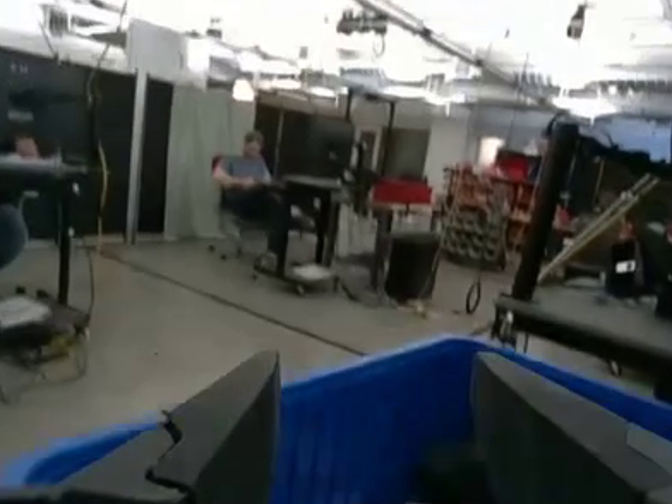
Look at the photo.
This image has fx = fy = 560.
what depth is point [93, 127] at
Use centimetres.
about 323.0cm
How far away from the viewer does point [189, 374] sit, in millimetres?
about 2989mm
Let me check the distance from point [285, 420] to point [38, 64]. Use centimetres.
about 322.3cm
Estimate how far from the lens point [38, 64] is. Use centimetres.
about 302.0cm
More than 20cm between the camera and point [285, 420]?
yes
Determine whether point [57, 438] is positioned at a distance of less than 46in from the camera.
no
